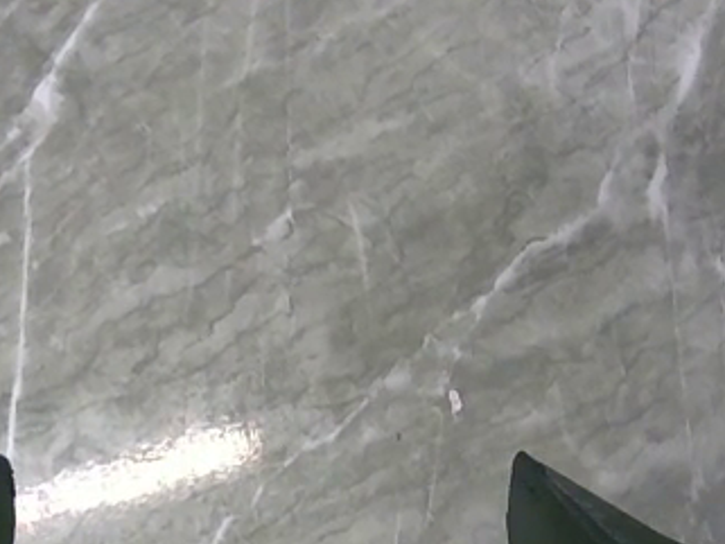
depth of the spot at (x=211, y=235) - 0.309 meters
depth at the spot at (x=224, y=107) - 0.318 meters
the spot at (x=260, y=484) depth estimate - 0.288 meters
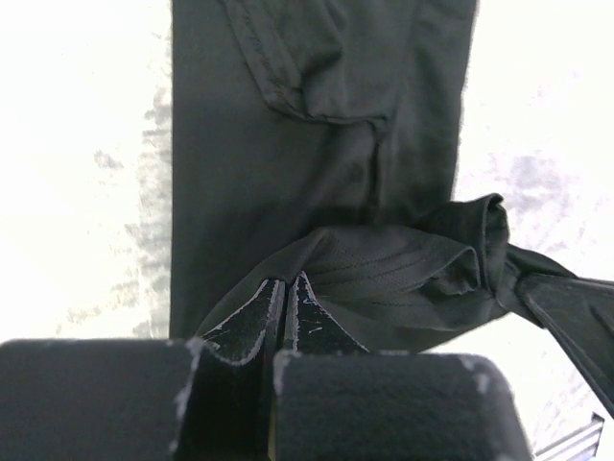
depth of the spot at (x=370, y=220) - 0.272 meters
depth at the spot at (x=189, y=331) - 0.240 meters
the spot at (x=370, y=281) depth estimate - 0.167 meters
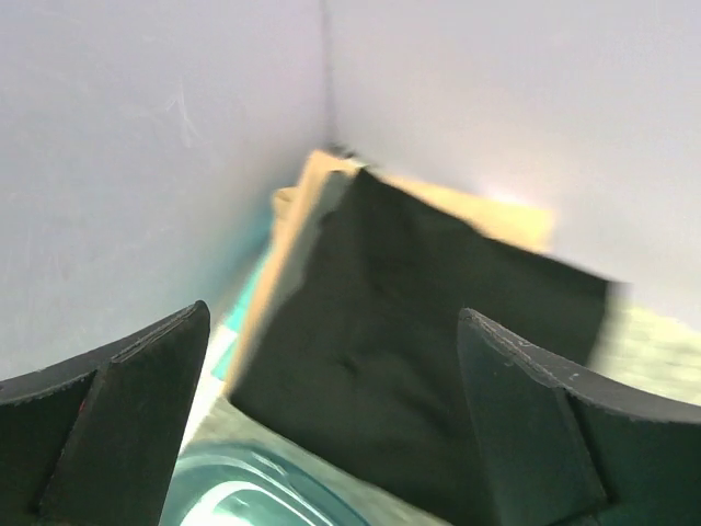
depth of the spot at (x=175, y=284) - 0.352 meters
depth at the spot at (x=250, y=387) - 0.323 meters
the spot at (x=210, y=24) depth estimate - 0.247 meters
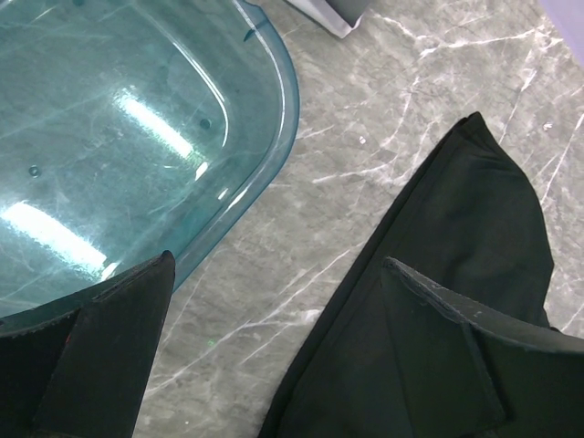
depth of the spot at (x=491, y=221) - 0.413 meters
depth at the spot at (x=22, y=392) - 0.067 meters
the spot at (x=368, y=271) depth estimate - 0.365 meters
